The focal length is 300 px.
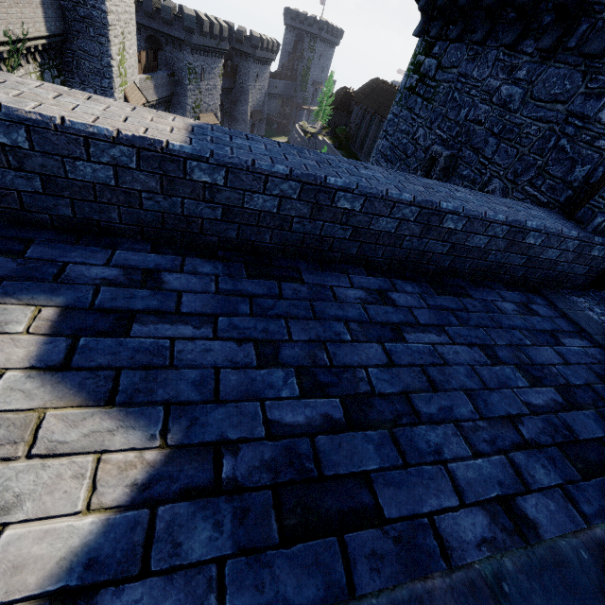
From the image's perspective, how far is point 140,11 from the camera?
38250 millimetres

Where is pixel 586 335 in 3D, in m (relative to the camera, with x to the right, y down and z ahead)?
(4.09, 0.47, 4.36)

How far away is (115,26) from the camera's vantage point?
2098 centimetres

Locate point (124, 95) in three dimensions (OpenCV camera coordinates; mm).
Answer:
(-14211, -16548, 24125)

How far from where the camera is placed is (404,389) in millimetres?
2617

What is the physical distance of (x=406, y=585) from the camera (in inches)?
29.1

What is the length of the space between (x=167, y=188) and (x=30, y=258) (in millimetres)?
1275

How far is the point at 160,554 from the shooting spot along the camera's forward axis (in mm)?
1416

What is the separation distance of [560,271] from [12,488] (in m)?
6.83

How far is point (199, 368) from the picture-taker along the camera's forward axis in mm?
2211

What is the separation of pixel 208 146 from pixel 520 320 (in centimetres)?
439

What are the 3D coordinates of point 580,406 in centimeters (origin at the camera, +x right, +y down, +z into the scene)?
(289, 108, 314)

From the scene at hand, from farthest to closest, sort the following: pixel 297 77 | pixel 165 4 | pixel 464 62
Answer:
pixel 297 77 → pixel 165 4 → pixel 464 62

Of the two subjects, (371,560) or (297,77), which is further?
(297,77)

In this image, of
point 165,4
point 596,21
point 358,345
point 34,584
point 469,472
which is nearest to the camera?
point 34,584

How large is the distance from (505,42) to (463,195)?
4876mm

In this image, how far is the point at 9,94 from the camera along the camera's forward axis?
94.9 inches

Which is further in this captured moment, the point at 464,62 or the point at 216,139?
the point at 464,62

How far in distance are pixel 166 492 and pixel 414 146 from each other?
33.7ft

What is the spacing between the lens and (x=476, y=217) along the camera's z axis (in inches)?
152

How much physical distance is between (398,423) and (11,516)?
2.29m

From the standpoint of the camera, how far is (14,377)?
5.95 feet

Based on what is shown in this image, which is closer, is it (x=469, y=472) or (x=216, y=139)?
(x=469, y=472)
